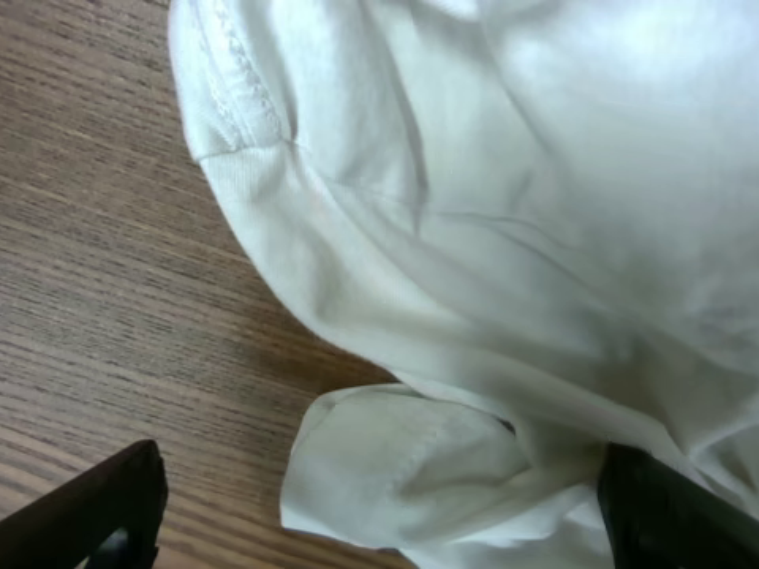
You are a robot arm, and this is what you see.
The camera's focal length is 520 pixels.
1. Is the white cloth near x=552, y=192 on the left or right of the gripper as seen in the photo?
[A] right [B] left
A
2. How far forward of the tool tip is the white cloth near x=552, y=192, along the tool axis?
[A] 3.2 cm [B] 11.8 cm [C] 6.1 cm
A
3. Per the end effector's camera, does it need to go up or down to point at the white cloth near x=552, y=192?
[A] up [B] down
A
